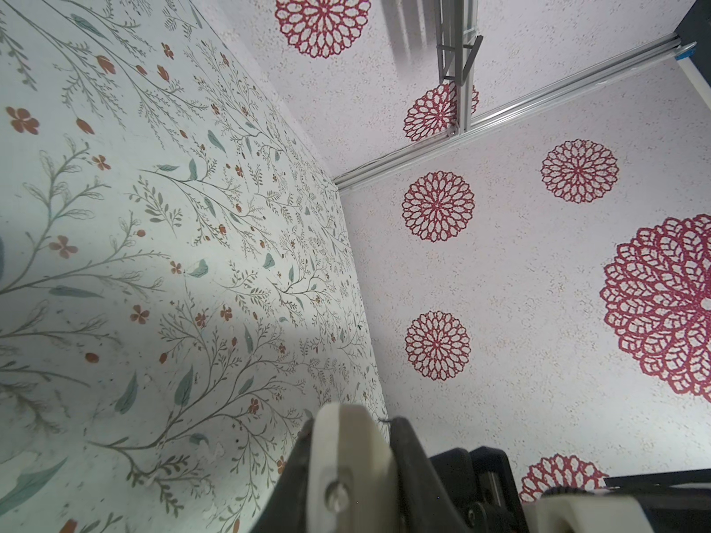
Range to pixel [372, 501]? 6.2 cm
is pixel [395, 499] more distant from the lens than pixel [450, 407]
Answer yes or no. no
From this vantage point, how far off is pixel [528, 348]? 73.5 cm
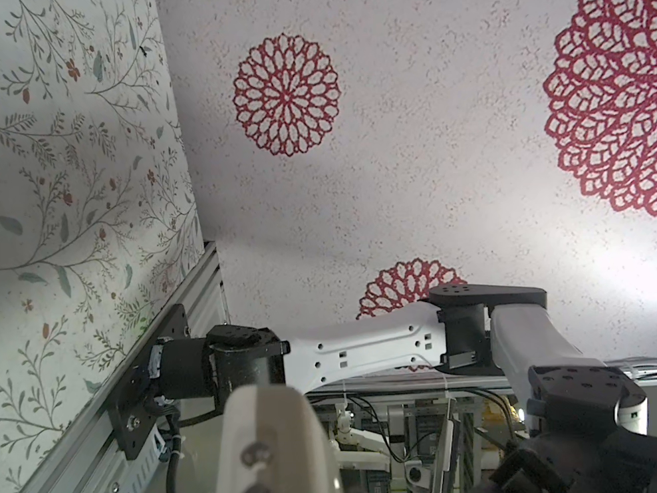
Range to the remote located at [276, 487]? 6.7 cm
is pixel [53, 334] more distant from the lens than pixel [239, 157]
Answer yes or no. no
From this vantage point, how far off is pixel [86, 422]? 35.9 cm
